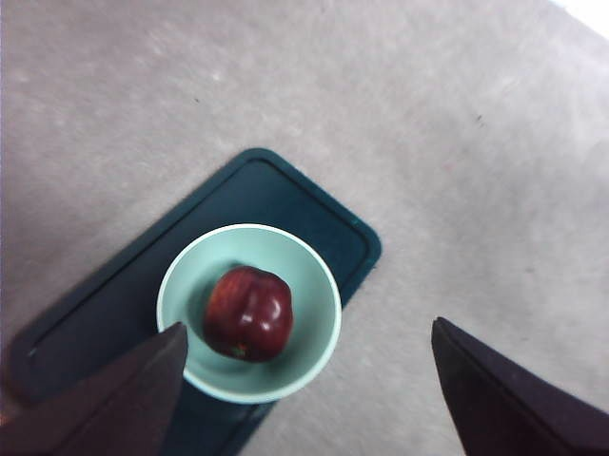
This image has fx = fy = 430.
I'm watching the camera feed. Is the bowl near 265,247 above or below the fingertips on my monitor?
Above

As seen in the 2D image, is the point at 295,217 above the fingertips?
Yes

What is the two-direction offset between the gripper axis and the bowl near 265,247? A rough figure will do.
4 cm to the left and 6 cm down

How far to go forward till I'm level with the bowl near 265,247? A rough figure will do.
About 20 cm

